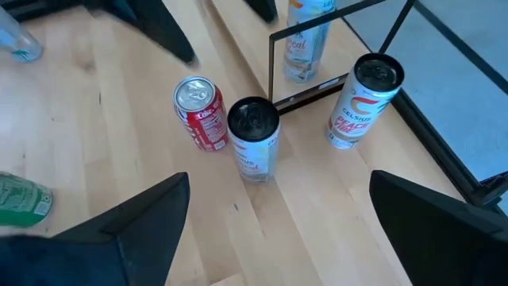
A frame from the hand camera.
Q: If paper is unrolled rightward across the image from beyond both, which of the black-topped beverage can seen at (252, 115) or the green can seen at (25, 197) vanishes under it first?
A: the green can
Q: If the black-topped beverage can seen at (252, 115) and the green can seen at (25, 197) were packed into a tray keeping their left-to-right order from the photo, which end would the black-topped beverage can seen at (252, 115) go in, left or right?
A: right
